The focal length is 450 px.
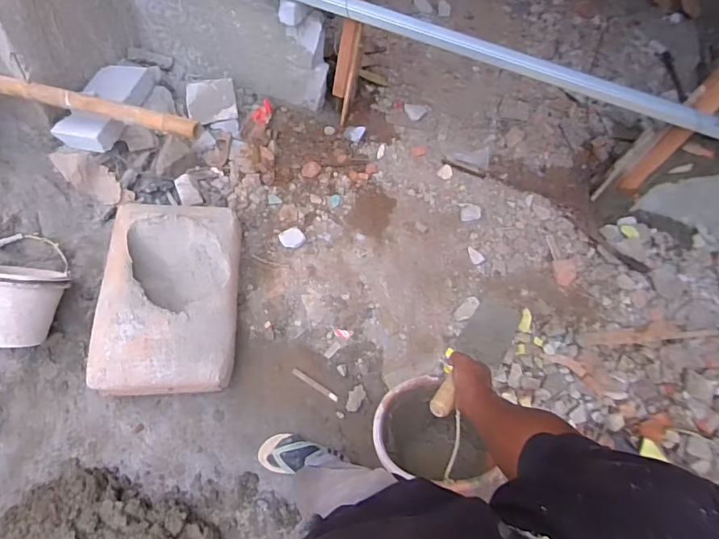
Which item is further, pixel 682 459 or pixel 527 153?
pixel 527 153

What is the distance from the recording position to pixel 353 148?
1.836 meters

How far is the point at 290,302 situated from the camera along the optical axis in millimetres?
1505

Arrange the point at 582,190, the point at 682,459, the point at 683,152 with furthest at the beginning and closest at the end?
the point at 582,190
the point at 683,152
the point at 682,459

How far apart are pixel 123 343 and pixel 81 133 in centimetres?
79.6

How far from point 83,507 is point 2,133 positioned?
131.1 centimetres

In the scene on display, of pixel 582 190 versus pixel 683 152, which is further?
pixel 582 190

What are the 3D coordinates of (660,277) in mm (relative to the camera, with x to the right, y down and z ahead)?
(1115, 29, 1748)

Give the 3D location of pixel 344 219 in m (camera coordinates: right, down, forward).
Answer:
(-0.057, -0.188, 1.676)

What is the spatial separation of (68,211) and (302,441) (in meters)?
1.074

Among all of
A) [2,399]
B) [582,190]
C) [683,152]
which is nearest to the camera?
[2,399]

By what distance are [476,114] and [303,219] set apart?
1.016 metres

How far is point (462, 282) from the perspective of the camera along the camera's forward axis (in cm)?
162.7

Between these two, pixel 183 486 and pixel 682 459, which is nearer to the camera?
pixel 183 486

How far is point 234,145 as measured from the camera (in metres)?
1.773

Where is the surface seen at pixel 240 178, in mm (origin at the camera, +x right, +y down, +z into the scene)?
(-454, -345, 1692)

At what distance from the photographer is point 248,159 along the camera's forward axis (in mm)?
1754

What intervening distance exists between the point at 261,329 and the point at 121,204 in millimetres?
654

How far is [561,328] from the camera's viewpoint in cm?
157.3

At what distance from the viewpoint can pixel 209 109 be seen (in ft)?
5.708

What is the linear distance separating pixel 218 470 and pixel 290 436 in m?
0.220

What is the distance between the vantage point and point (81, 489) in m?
1.124

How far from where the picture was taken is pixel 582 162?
2.038 m
